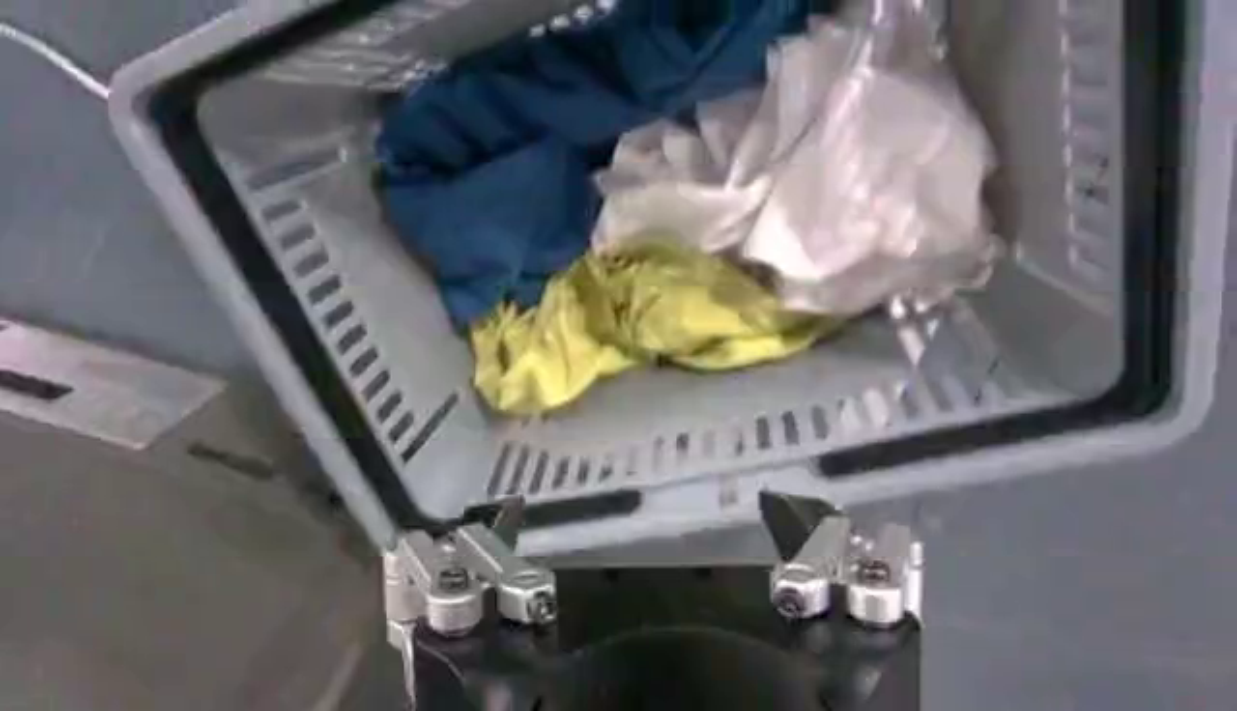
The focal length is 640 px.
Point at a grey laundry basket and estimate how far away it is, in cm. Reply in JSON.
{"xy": [1050, 375], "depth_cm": 40.8}
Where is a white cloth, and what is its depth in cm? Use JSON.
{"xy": [822, 176], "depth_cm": 46.0}
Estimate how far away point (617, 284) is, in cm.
57.2
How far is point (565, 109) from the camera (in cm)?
49.7
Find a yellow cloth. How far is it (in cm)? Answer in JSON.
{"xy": [650, 302], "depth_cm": 55.8}
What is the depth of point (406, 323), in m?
0.532
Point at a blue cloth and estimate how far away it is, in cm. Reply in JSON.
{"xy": [499, 134], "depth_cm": 50.9}
